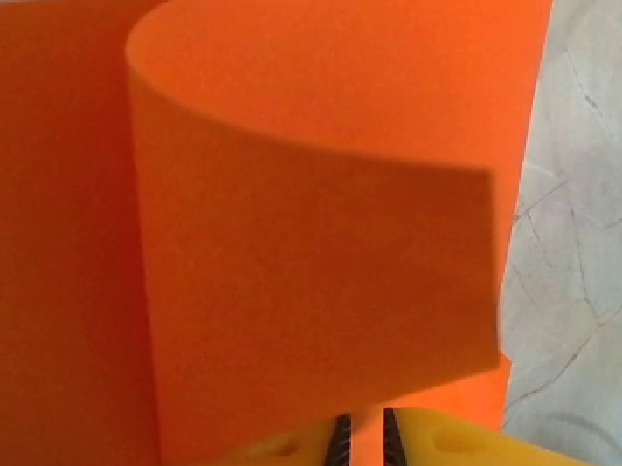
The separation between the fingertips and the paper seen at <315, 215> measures 38 mm.
